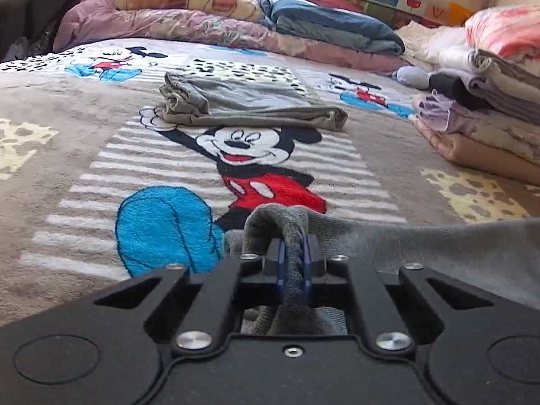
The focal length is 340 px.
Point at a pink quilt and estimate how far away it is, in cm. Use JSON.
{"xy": [93, 20], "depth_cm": 103.9}
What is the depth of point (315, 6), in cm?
124.4
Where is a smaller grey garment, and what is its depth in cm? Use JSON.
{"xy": [193, 100], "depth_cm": 41.9}
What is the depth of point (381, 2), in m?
1.612
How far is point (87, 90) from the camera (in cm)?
46.3
